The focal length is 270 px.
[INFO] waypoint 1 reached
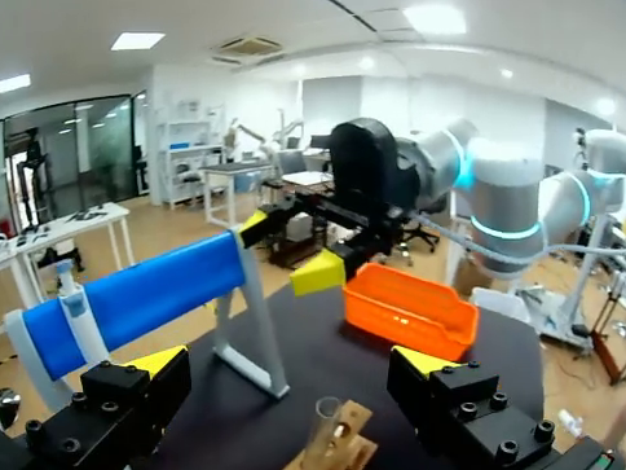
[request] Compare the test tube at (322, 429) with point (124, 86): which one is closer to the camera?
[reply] test tube at (322, 429)
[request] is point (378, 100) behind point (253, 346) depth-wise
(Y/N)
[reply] Y
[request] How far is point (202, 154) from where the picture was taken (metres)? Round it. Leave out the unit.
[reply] 4.6
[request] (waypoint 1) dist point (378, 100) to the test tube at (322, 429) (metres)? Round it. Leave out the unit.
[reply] 5.8
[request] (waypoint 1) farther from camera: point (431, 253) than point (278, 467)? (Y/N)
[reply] Y
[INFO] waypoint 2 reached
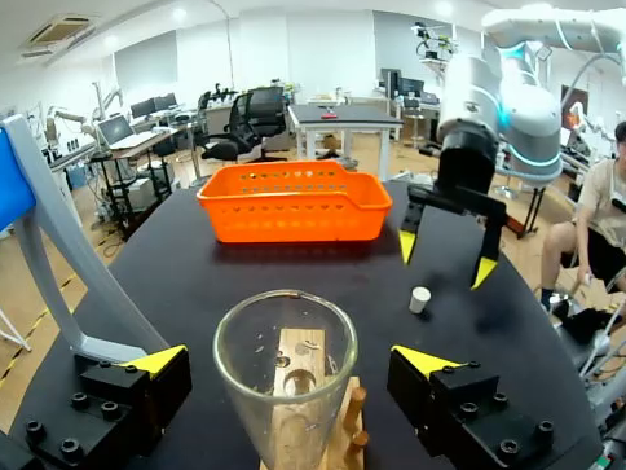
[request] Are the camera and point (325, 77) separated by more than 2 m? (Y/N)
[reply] Y
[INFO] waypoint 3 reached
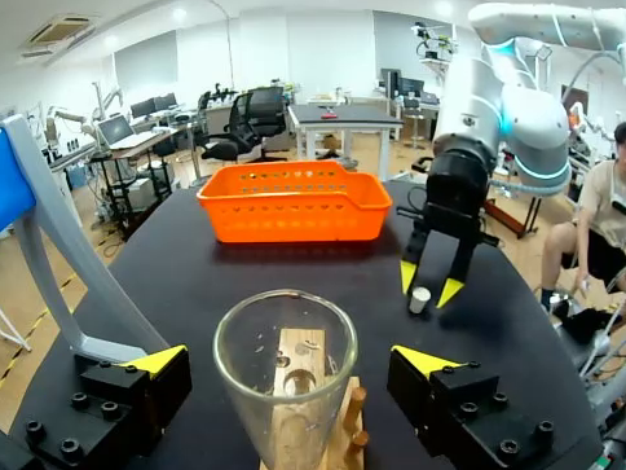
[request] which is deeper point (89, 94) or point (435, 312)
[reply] point (89, 94)
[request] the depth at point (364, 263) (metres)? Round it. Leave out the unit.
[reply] 0.4
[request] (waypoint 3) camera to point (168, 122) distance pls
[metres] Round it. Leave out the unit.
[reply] 4.3
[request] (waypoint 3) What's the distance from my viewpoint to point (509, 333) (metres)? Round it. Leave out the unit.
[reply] 0.3
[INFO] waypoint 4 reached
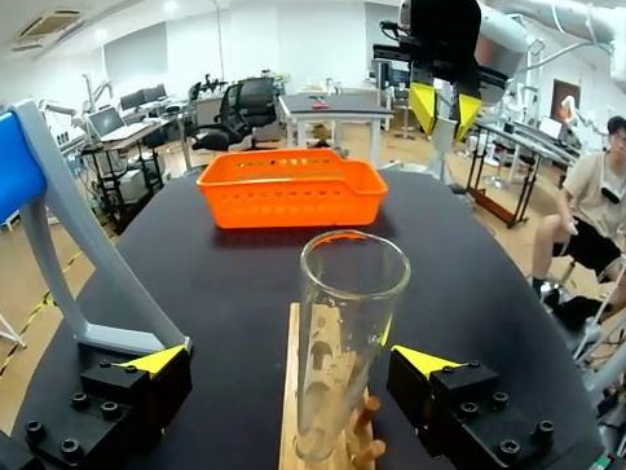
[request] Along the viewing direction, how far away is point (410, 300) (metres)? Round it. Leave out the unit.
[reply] 0.3
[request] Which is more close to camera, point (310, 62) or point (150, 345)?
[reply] point (150, 345)
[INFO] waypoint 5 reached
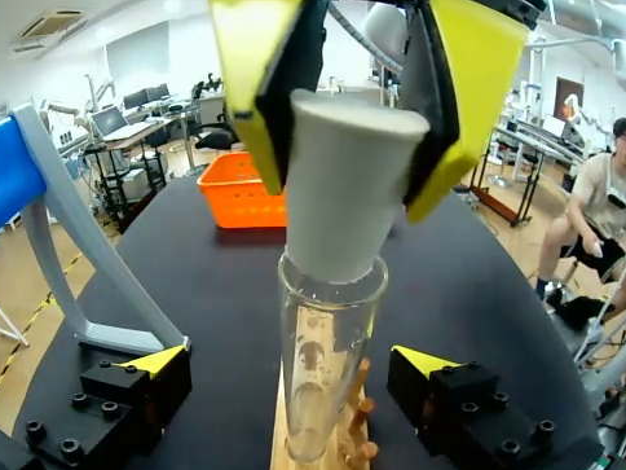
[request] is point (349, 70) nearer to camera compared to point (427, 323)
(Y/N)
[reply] N
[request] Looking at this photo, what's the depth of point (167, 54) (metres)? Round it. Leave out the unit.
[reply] 4.0
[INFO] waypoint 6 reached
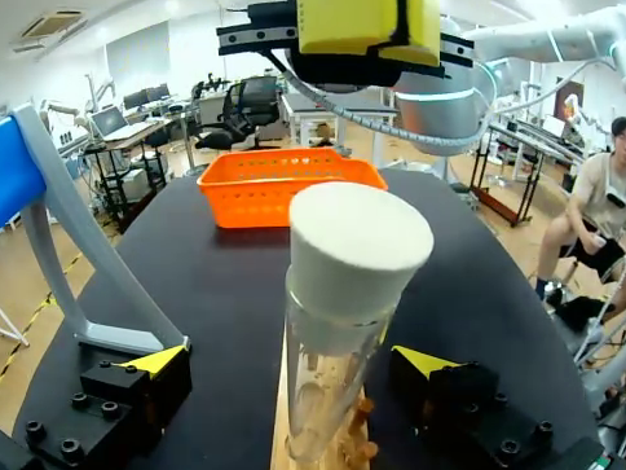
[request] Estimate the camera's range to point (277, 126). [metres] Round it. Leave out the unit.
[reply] 3.7
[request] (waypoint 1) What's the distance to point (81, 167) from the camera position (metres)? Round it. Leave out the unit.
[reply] 3.8
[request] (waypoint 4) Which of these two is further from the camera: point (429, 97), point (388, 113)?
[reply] point (388, 113)
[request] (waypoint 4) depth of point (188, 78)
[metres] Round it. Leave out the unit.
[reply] 4.3
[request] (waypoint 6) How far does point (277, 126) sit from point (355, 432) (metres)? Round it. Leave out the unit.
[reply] 4.0
